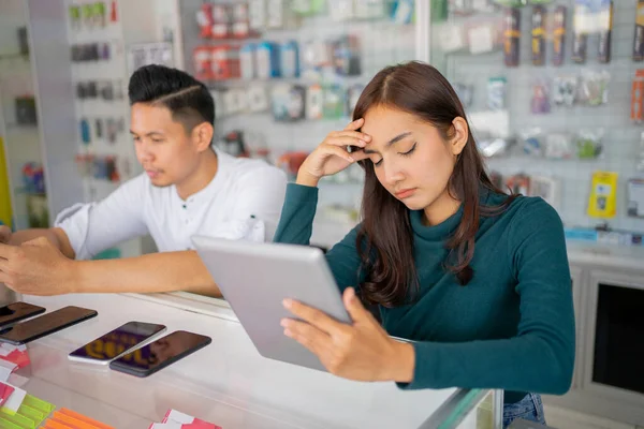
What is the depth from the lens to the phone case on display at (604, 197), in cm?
280.5
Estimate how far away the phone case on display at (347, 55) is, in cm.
339.5
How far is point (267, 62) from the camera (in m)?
3.633
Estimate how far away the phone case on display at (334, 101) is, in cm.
347.3
